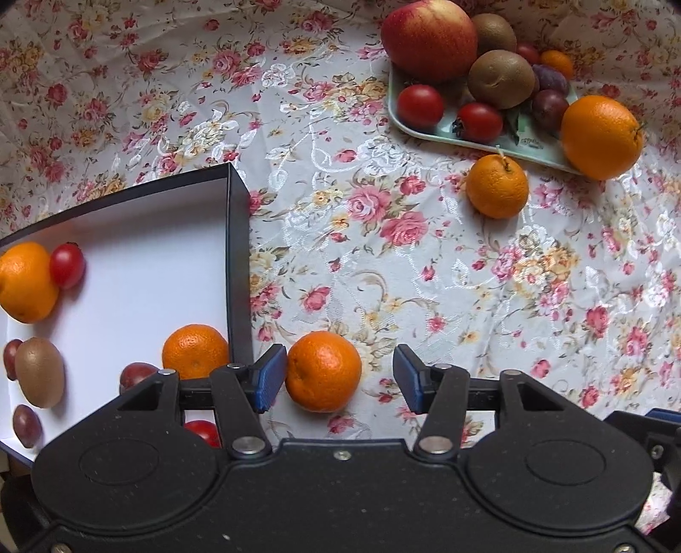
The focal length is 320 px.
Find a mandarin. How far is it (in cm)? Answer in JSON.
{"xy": [324, 365], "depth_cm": 15.3}
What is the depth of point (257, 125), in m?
0.23
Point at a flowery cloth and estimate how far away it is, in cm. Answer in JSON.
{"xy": [370, 244], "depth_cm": 19.6}
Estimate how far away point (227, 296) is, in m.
0.15
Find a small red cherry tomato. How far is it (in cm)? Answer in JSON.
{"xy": [479, 121], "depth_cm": 18.9}
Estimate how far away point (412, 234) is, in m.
0.20
